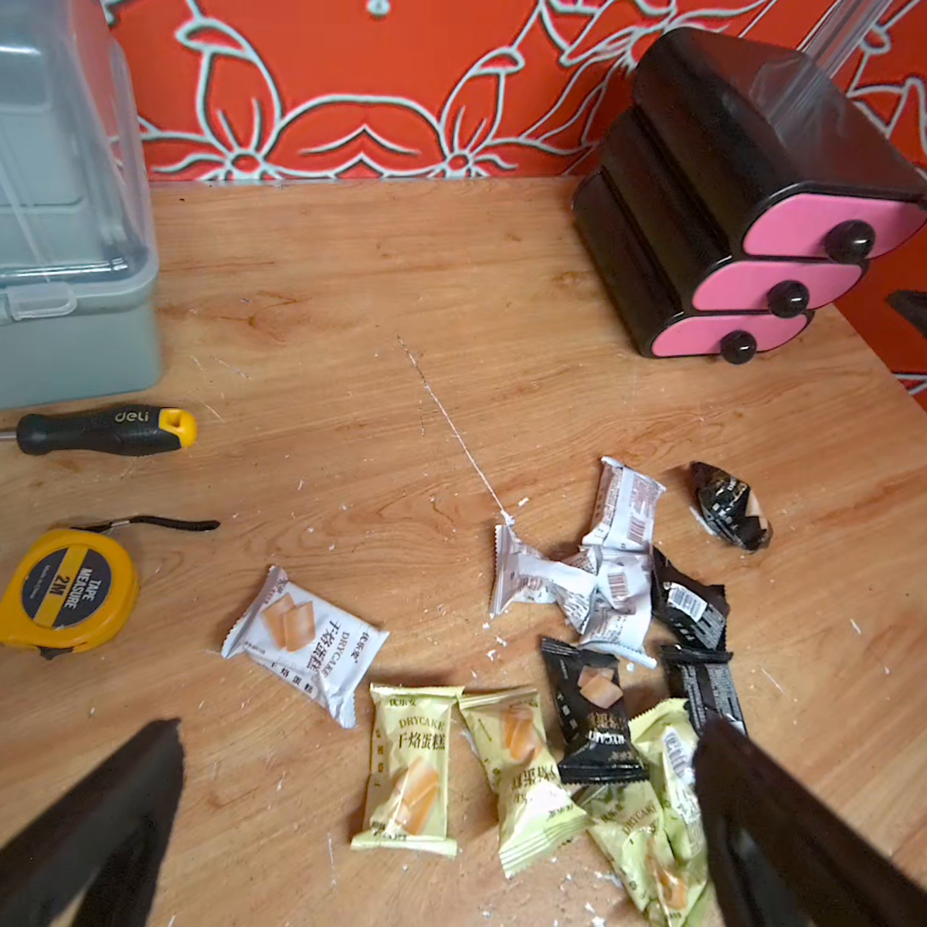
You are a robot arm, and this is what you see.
If the picture were gradually cropped from its right side, which of the white packet at pixel (297, 635) or the black packet at pixel (725, 497) would survive longer?
the white packet
If the black packet at pixel (725, 497) were in the middle of the frame, which direction, left or right, would the camera turn to put the screwdriver at pixel (133, 429) there instead?
left
Trading the positions of the white packet at pixel (297, 635) and the screwdriver at pixel (133, 429), which of them, the white packet at pixel (297, 635) or the screwdriver at pixel (133, 429), moves to the left?
the white packet
Ranked by vertical place in the image, with rank 1 nearest the top edge, which of the screwdriver at pixel (133, 429) or the white packet at pixel (297, 635) has the lower-numbered rank?
the screwdriver
